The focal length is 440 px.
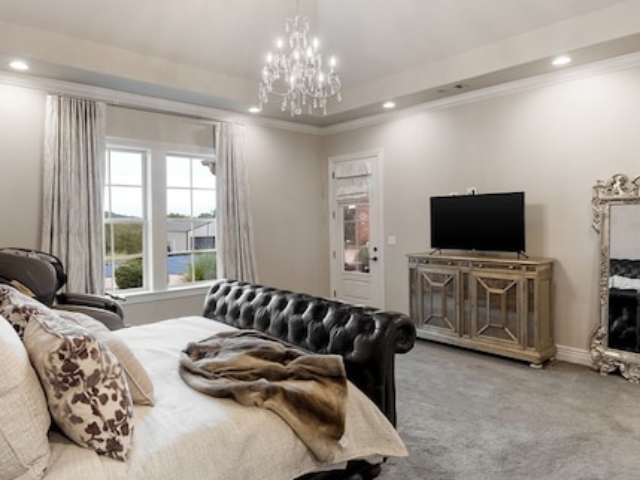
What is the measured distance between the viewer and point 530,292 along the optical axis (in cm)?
420

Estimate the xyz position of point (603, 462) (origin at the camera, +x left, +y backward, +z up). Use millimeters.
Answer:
(-1580, -2596, -1243)

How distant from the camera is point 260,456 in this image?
5.57ft

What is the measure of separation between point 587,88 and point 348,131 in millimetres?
2888

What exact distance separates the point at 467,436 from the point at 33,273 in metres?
3.38

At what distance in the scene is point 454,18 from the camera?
3.94m

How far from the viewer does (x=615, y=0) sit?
3441 mm

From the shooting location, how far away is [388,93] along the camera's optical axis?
16.5ft

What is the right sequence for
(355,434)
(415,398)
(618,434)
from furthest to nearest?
(415,398), (618,434), (355,434)

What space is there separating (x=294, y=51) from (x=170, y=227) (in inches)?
108

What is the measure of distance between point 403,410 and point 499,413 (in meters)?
0.66

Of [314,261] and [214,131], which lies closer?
[214,131]

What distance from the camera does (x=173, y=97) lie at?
469 centimetres

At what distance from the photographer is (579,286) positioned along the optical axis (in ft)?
14.1

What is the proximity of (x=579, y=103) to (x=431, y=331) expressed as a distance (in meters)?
2.69

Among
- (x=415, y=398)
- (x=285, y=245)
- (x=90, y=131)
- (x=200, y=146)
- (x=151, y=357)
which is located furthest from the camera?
(x=285, y=245)

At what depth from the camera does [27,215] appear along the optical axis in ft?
12.8

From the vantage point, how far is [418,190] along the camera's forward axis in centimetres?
541

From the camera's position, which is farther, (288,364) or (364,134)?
(364,134)

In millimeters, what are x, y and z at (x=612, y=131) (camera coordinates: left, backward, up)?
(-2600, -4015, 974)

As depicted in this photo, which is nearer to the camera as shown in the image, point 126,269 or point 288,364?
point 288,364

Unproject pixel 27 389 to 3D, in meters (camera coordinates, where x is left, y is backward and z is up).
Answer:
(0.90, -1.33, -0.46)

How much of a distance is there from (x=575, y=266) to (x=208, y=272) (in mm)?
3926
